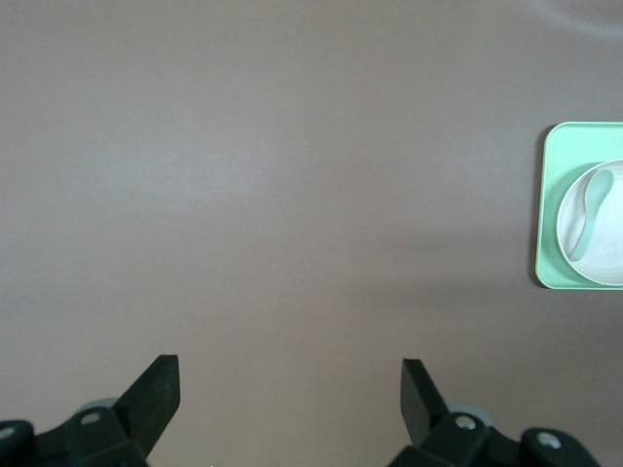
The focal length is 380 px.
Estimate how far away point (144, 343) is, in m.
0.632
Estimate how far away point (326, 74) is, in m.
0.590
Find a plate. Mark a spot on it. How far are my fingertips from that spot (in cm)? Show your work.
Where the fingertips would meet: at (290, 380), depth ≈ 16.4 cm
Plate: at (605, 224), depth ≈ 59.6 cm
Forward = object depth − fingertip depth = 59.6 − 16.4 = 43.2 cm
Right of the fingertips ≈ 47.5 cm
Down from the fingertips ≈ -8.4 cm
Distance = √(forward² + right² + down²) = √(43.2² + 47.5² + (-8.4)²) = 64.8 cm
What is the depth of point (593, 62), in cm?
58.6
